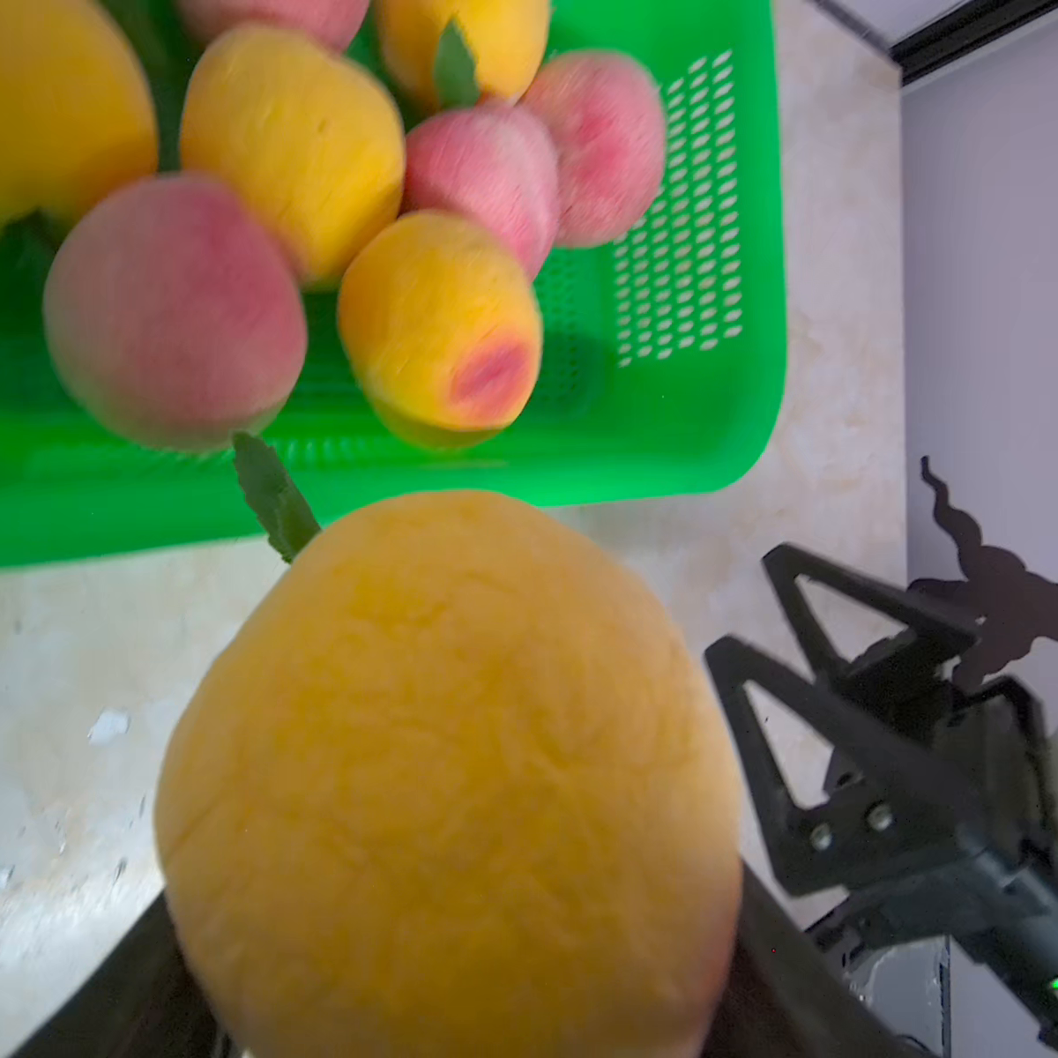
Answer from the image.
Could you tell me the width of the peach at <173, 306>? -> approx. 6.8 centimeters
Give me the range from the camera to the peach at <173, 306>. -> approx. 15.0 centimeters
